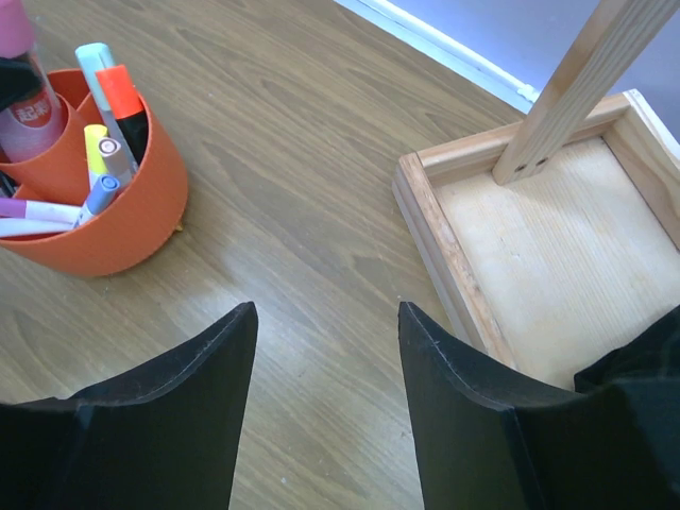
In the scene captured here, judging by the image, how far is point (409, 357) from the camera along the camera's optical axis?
12.5 centimetres

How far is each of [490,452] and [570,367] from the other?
12.92 inches

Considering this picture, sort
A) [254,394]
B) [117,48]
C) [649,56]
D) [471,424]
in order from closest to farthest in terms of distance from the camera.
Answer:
[471,424] < [254,394] < [649,56] < [117,48]

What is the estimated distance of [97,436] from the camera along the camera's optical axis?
0.180 ft

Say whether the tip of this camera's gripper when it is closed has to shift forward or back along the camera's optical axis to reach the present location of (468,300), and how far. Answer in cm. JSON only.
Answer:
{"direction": "forward", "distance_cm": 15.7}

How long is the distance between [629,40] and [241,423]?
297mm

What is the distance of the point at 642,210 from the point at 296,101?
350mm

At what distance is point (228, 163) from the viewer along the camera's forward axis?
403 mm

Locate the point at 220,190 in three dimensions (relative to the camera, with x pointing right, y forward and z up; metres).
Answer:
(-0.115, 0.392, 0.063)

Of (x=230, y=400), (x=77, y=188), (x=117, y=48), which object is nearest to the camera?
(x=230, y=400)

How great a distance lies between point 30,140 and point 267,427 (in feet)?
0.84

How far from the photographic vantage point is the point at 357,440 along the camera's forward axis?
0.32 m

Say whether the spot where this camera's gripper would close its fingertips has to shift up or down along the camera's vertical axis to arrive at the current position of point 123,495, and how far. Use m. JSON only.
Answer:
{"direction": "down", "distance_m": 0.018}

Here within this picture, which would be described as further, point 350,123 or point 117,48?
point 117,48

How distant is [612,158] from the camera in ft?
1.33

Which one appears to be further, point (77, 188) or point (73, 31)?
point (73, 31)

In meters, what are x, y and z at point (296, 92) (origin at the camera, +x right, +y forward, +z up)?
(-0.048, 0.433, 0.171)

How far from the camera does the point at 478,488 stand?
0.07 metres

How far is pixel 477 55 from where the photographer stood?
461mm

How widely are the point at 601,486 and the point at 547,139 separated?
35.0 centimetres

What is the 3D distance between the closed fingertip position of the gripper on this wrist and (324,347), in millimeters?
202

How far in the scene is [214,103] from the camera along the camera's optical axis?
42.7 centimetres

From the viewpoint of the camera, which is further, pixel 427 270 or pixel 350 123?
pixel 350 123

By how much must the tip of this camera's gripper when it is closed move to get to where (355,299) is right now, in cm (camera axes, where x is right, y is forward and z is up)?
(1.7, 20.9, -1.6)

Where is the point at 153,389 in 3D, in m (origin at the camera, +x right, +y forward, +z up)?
(-0.035, 0.077, -0.025)

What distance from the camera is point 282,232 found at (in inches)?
14.89

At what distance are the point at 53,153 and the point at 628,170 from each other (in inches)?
18.79
